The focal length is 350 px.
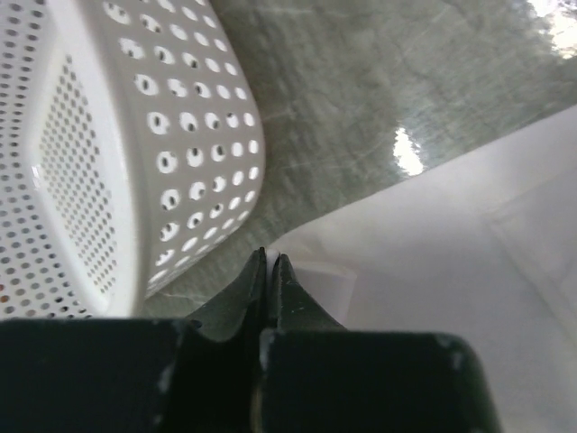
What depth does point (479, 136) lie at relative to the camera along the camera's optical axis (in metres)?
0.114

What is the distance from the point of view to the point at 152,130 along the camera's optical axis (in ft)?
0.330

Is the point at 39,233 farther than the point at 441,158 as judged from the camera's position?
Yes

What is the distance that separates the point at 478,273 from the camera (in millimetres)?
125

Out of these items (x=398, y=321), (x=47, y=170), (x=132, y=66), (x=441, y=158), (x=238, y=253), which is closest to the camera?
(x=132, y=66)

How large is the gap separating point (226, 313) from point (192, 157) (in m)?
0.057

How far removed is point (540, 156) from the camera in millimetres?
105

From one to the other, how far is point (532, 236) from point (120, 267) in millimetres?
128

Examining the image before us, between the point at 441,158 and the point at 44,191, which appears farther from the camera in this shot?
the point at 44,191

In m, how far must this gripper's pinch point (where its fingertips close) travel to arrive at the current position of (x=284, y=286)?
0.046

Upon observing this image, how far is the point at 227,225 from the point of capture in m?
0.158

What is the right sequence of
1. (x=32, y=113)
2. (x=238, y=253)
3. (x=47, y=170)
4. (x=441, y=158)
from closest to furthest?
1. (x=441, y=158)
2. (x=238, y=253)
3. (x=32, y=113)
4. (x=47, y=170)

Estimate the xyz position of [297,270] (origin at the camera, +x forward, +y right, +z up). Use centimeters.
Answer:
(17.0, 0.5, -2.5)

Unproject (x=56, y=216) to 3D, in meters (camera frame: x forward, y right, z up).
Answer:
(0.350, -0.231, 0.002)

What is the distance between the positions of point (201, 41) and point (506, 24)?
104 millimetres

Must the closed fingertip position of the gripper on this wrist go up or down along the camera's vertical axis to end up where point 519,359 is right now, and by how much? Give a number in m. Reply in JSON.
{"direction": "down", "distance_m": 0.032}

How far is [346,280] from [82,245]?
0.281 meters

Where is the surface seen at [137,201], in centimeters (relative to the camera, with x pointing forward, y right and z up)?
(9.2, -3.9, 0.5)

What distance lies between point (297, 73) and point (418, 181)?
68 mm

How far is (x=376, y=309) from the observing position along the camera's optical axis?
0.510 ft

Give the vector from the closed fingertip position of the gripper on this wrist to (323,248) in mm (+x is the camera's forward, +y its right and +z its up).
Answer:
(16, 23, 4)

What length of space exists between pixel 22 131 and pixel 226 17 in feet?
0.863

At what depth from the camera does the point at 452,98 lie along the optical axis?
0.382 ft

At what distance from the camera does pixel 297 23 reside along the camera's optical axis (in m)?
0.144

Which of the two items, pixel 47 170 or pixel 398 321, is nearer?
pixel 398 321

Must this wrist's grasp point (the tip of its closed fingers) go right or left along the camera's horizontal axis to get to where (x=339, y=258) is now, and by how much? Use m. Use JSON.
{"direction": "right", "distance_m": 0.030}

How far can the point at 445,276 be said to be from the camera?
0.132 meters
